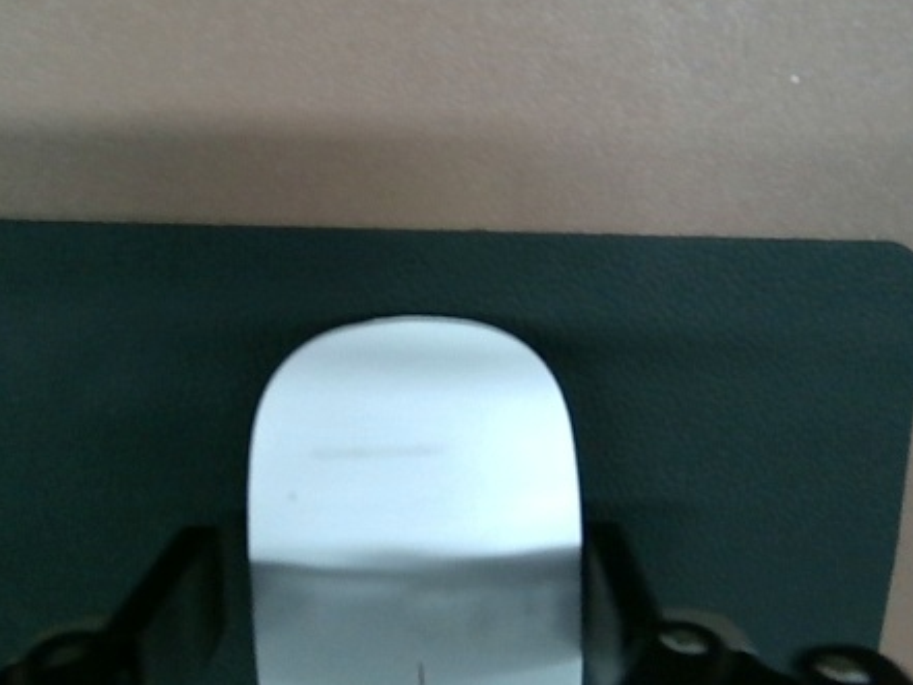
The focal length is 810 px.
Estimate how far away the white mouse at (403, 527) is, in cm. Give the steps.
Real span ~ 5.8 cm
Endpoints: (249, 527), (580, 527)
Apparent span = 580 - 249 = 331 px
Distance = focal length * real span / apparent span = 810 * 5.8 / 331 = 14.2 cm
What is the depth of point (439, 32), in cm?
14.1
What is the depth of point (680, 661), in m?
0.106
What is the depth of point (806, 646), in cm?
16.7
